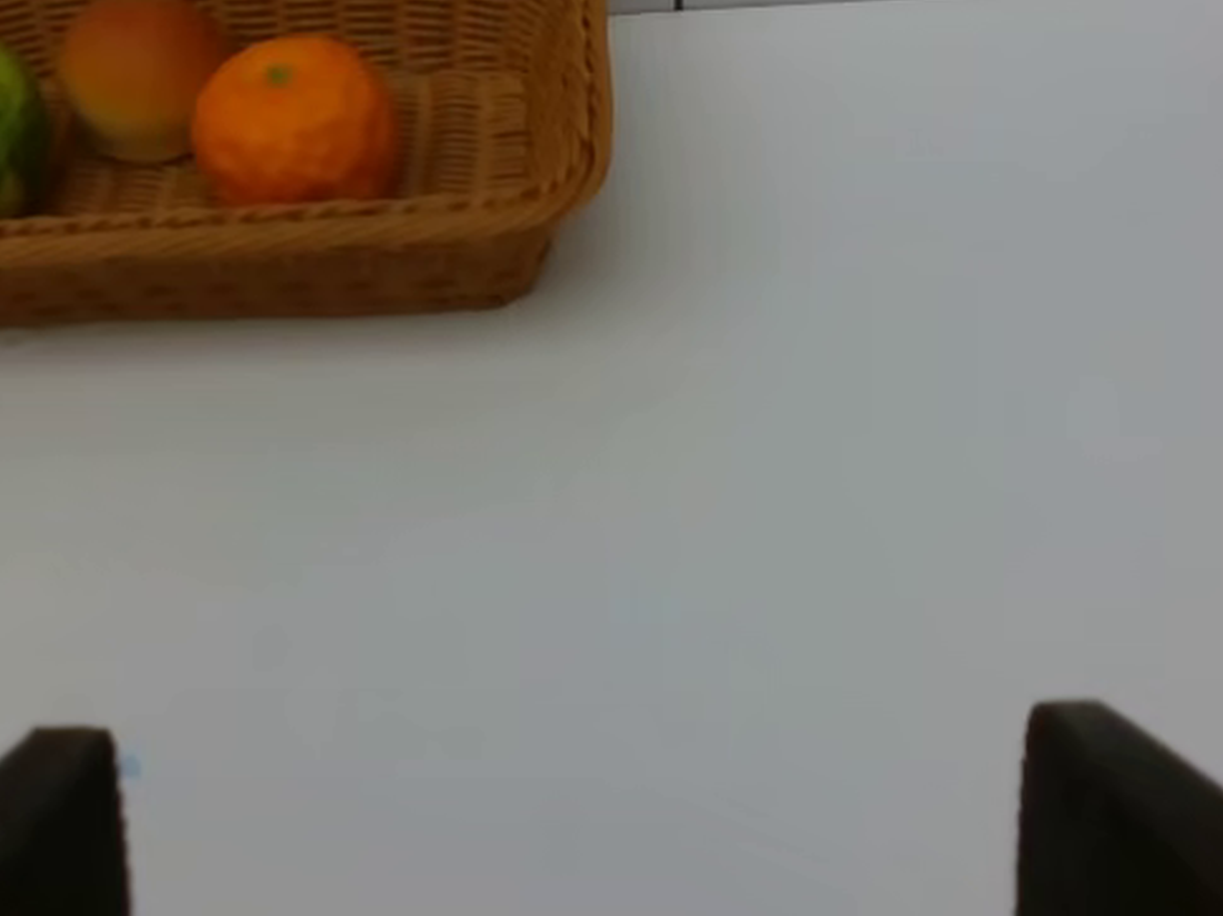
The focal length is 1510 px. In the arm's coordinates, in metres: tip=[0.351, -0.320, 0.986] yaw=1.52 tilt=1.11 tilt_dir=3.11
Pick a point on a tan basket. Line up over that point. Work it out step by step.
Tan basket: at (545, 172)
Spot straight below the gripper: below the picture
Offset right in the picture ≈ -0.002 m
Offset up in the picture ≈ 0.362 m
Picture right, in the arm's axes = (cos(yaw), sin(yaw)) = (cos(1.52), sin(1.52)) = (0.051, 0.999)
Picture up, in the arm's axes = (-sin(yaw), cos(yaw)) = (-0.999, 0.051)
Move = offset right × picture right + offset up × picture up = -0.002 × (0.051, 0.999) + 0.362 × (-0.999, 0.051) = (-0.362, 0.016) m
Target = tip + move = (0.351, -0.320) + (-0.362, 0.016) = (-0.011, -0.304) m
Length of the move = √((-0.362)² + 0.016²) = 0.362 m
Lined up before the move (within 0.02 m)? 0.362 ≥ 0.02, so no
